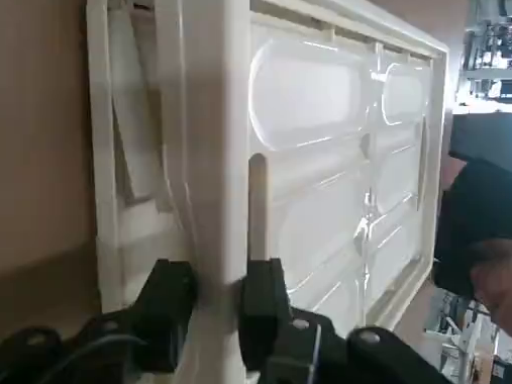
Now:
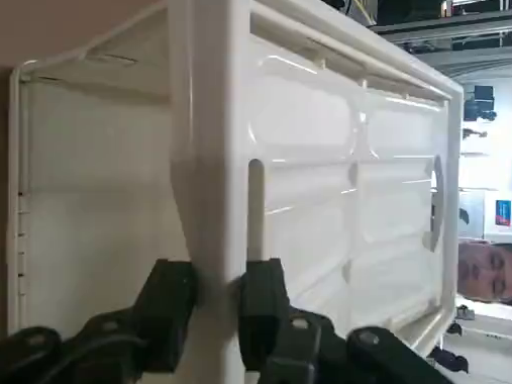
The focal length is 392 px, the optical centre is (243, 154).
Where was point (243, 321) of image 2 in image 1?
on the gripper
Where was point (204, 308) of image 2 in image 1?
moved
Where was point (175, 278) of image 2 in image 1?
on the gripper
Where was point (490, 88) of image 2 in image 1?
out of view
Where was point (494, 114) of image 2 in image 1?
out of view
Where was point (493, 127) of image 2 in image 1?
out of view
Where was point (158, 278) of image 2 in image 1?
on the gripper
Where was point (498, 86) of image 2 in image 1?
out of view
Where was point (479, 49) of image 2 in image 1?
out of view
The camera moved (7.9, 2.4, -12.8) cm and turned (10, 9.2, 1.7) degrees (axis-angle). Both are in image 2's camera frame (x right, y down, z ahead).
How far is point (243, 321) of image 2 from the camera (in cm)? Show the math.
In image 1: it moves with the camera, so can't triangulate
Depth by eye: about 10.5 cm
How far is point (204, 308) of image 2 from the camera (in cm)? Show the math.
In image 1: it moved, so can't triangulate
Depth by eye: about 12.5 cm
